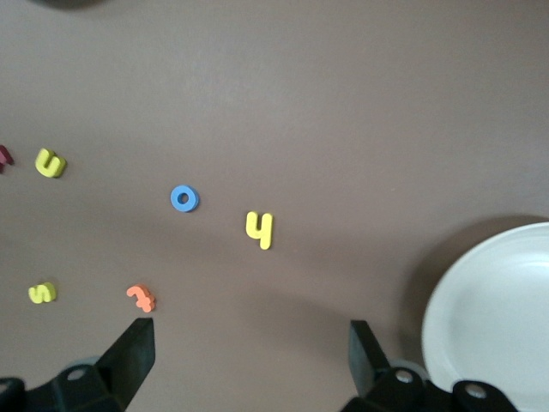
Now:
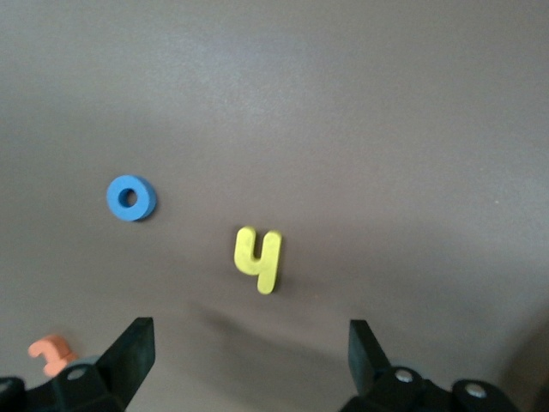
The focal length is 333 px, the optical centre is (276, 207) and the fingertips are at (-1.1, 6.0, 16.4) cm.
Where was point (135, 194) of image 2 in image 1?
[187, 196]
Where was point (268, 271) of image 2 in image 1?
[265, 236]
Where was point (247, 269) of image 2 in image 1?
[253, 236]
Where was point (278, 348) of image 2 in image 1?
[274, 282]
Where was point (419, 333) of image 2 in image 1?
[353, 272]
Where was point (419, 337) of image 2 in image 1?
[352, 275]
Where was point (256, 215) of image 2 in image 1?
[257, 204]
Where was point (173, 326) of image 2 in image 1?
[212, 273]
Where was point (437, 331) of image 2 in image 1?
[362, 271]
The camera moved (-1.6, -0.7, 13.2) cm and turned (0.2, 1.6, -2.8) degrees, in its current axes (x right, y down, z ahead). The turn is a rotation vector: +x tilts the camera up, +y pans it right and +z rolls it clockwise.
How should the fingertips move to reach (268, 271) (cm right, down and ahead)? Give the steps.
In image 1: (265, 236)
Lens distortion: small
With the camera's turn undone = (265, 236) rotated by (-0.2, -1.6, 2.8) degrees = (254, 236)
Shift in y = 236 − 271 = -35 px
Pixels from centre = 236 − 207 = 29 px
Depth = (focal length × move down − pixels from centre × move ahead) ÷ shift = (333 × (-0.7) − 29 × 13.2) ÷ (-35) = (-233.1 − 382.8) ÷ (-35) = -615.9 ÷ (-35) = 17.6 cm
Right of the camera = (x − centre x) × depth ÷ focal length = (268 − 276) × 17.6 ÷ 333 = -0.4 cm
Down from the camera = (y − centre y) × depth ÷ focal length = (271 − 207) × 17.6 ÷ 333 = 3.4 cm
Offset = (right, down, depth) − fingertips = (-0.4, 3.4, 17.6) − (-1.1, 6.0, 16.4) = (0.7, -2.6, 1.2) cm
Between the fingers? no
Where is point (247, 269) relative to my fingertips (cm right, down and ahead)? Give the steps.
In image 1: (253, 236)
Lens distortion: small
With the camera's turn undone = (253, 236) rotated by (-0.2, -1.6, 2.8) degrees = (242, 236)
Shift in y = 236 − 269 = -33 px
Pixels from centre = 236 − 207 = 29 px
Depth = (focal length × move down − pixels from centre × move ahead) ÷ shift = (333 × (-0.7) − 29 × 13.2) ÷ (-33) = (-233.1 − 382.8) ÷ (-33) = -615.9 ÷ (-33) = 18.7 cm
Right of the camera = (x − centre x) × depth ÷ focal length = (247 − 276) × 18.7 ÷ 333 = -1.6 cm
Down from the camera = (y − centre y) × depth ÷ focal length = (269 − 207) × 18.7 ÷ 333 = 3.5 cm
Offset = (right, down, depth) − fingertips = (-1.6, 3.5, 18.7) − (-1.1, 6.0, 16.4) = (-0.5, -2.5, 2.3) cm
Between the fingers? no
